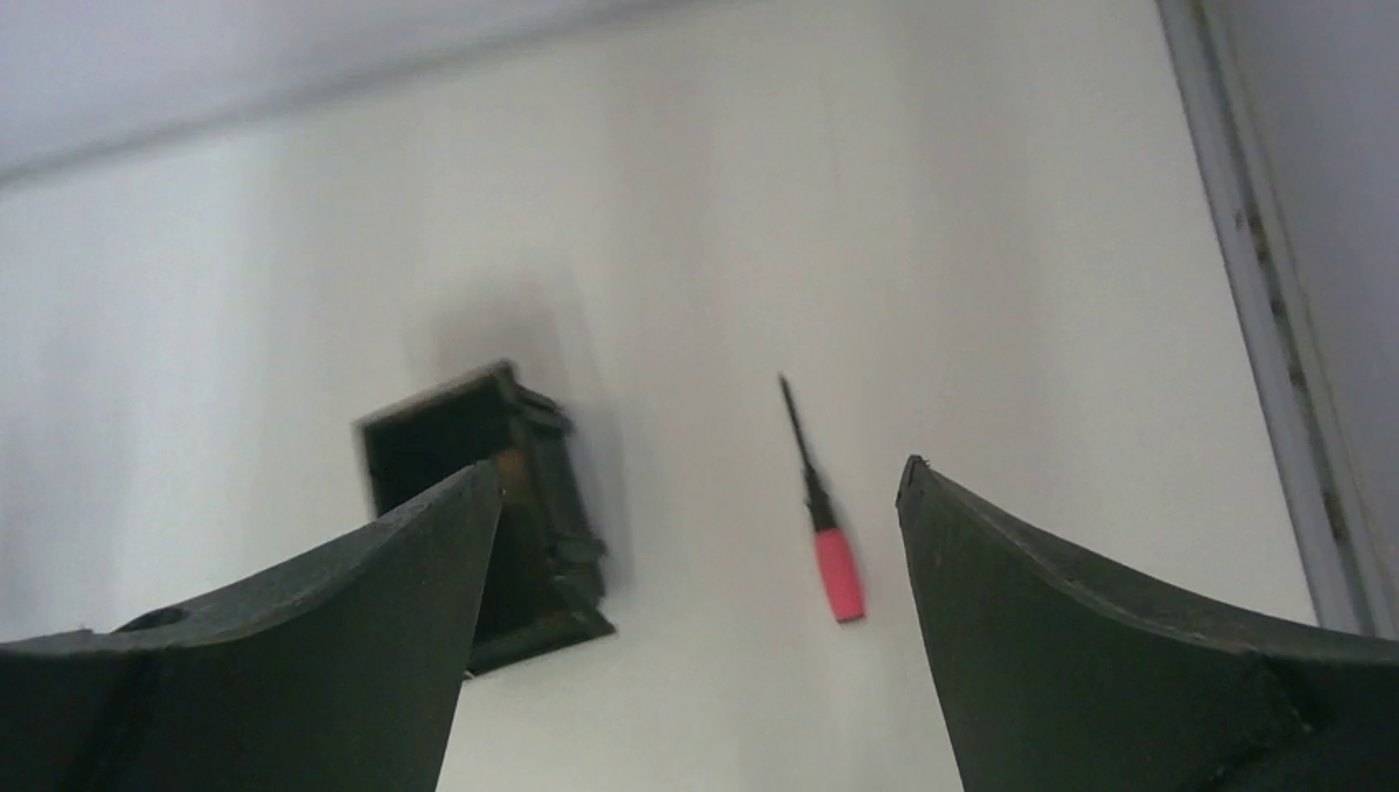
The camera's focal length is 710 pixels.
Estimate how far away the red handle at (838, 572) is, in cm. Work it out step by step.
Actual size: about 5.3 cm
Edges: (828, 530), (850, 618)
Size in pixels = sqrt((850 - 828)^2 + (618 - 530)^2) = 91 px
Distance = focal length * actual size / size in pixels = 710 * 5.3 / 91 = 41.4 cm
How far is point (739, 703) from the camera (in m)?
0.441
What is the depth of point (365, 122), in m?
0.586
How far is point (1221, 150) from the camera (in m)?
0.420
